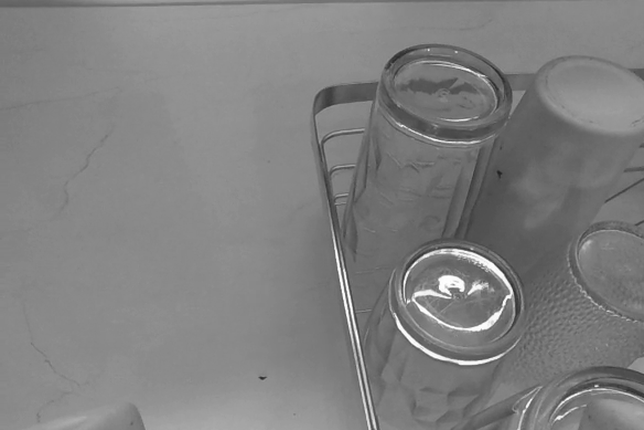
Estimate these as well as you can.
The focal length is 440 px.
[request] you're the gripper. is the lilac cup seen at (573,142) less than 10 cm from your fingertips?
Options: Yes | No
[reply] No
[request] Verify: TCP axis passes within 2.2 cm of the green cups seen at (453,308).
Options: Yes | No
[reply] No
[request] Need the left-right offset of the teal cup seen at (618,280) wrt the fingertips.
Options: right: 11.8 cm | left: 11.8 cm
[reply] right: 11.8 cm
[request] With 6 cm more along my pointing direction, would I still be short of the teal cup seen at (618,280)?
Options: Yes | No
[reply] Yes
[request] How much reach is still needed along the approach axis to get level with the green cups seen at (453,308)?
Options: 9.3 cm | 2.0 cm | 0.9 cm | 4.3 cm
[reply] 9.3 cm
